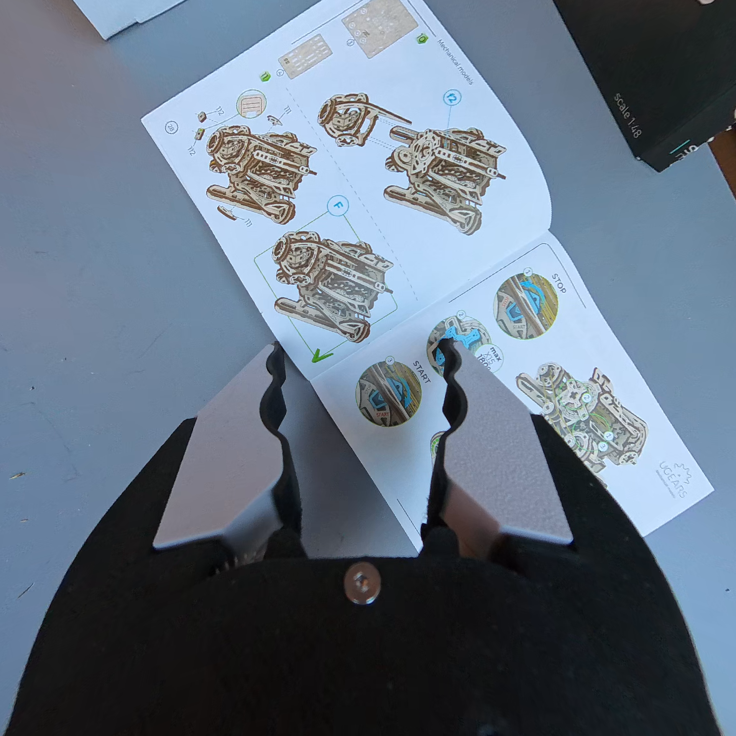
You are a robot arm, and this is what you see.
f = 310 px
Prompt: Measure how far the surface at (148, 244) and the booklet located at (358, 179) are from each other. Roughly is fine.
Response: 11 cm

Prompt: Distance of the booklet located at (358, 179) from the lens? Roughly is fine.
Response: 15 cm

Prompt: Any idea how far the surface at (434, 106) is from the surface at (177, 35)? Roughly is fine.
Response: 13 cm

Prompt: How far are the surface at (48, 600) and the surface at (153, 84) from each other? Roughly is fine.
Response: 26 cm

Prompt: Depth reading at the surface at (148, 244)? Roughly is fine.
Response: 15 cm

